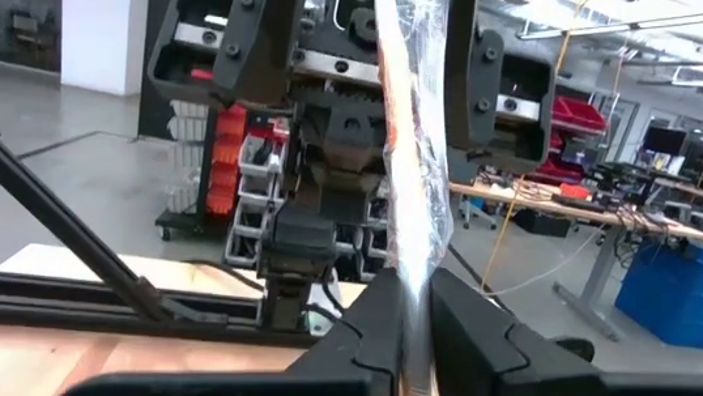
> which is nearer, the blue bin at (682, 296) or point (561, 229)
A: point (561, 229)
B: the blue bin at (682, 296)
B: the blue bin at (682, 296)
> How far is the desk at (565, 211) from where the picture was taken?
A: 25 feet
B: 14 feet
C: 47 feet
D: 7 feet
D: 7 feet
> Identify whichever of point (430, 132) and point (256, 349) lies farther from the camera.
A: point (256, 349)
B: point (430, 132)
A: point (256, 349)
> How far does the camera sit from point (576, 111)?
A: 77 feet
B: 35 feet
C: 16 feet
C: 16 feet
